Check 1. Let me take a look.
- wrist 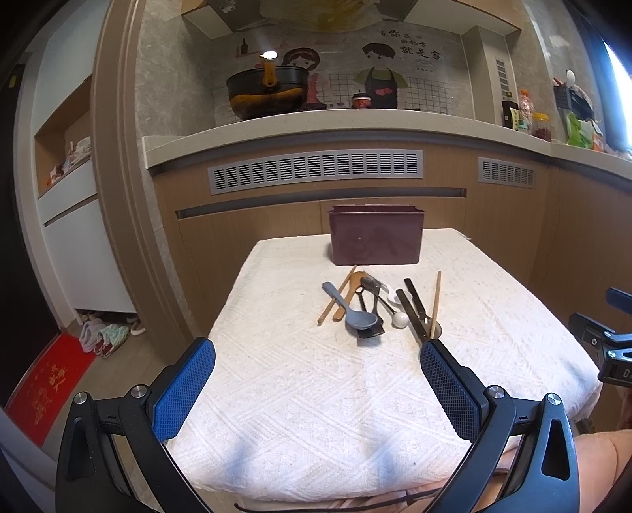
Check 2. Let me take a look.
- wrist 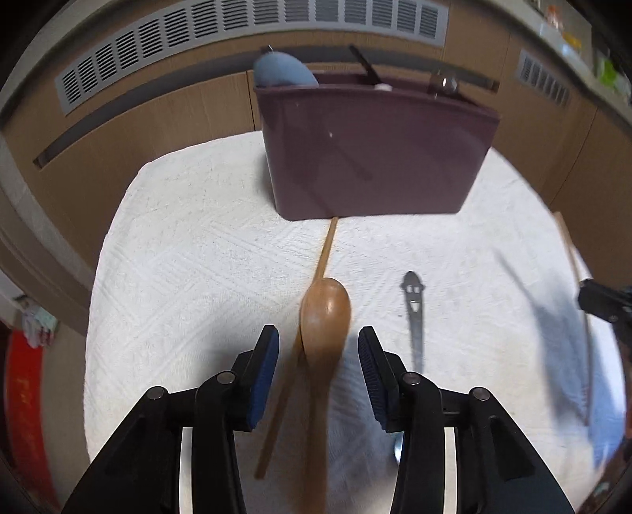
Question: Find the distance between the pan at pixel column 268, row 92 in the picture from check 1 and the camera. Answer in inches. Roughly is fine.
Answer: Roughly 25 inches from the viewpoint.

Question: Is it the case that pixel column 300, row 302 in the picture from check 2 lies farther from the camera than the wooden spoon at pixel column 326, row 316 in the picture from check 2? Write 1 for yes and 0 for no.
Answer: 1

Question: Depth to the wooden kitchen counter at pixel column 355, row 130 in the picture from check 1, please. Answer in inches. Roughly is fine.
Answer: I'd say 21 inches.

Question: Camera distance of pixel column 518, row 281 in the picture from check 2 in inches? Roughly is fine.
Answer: Somewhere near 6 inches.

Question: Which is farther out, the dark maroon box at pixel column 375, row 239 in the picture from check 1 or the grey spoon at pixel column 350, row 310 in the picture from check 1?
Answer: The dark maroon box is more distant.

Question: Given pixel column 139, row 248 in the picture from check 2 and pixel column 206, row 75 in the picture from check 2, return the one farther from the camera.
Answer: Pixel column 206, row 75 in the picture from check 2.

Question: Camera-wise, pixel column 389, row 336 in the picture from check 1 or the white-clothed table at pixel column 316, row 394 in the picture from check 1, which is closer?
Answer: The white-clothed table at pixel column 316, row 394 in the picture from check 1, by the look of it.

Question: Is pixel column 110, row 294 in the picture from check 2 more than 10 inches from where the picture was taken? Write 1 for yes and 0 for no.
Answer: 0

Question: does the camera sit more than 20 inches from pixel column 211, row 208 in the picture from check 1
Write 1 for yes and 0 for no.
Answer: 1

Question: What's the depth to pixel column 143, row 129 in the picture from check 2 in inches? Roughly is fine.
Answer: 10 inches or so.

